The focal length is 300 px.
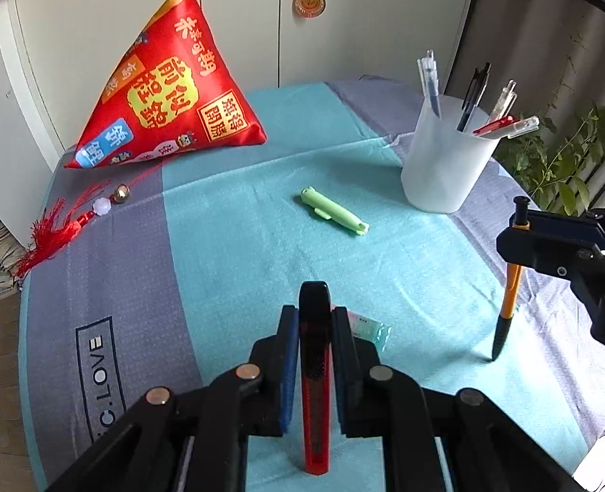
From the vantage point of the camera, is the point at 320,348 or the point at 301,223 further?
the point at 301,223

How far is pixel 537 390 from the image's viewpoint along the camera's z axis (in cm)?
15.8

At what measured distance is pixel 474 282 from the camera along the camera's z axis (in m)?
0.22

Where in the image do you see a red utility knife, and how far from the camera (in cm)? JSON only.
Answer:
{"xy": [315, 389], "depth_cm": 11.6}

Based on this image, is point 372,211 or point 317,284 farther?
point 372,211

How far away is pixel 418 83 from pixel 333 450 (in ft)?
2.85

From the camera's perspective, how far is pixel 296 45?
0.52 metres

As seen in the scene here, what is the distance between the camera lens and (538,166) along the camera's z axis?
435mm

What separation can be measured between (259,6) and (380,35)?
29.9cm

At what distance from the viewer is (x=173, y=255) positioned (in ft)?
0.74

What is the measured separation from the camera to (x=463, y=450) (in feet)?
0.17

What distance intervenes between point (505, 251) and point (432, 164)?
0.423 feet

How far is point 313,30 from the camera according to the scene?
1.646ft

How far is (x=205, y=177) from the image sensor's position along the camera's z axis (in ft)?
0.91

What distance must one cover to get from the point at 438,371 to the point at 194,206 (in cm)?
24.1

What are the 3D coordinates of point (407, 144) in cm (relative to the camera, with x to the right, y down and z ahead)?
(12.5, -12.1, 32.1)

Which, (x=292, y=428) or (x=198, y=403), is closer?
(x=198, y=403)

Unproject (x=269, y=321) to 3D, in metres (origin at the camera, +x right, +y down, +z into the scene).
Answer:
(-0.023, 0.052, 0.198)
